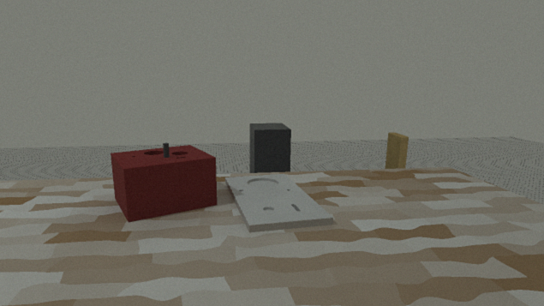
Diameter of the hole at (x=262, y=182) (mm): 52 millimetres
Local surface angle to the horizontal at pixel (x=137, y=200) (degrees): 90 deg
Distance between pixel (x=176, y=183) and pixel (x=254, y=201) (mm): 112 millimetres
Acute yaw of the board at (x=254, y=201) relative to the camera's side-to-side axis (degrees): 75 deg
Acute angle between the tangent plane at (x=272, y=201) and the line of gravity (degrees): 90 deg
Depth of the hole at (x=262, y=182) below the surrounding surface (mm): 4 millimetres
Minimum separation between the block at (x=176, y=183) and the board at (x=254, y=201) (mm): 27 millimetres
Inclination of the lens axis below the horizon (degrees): 13 deg
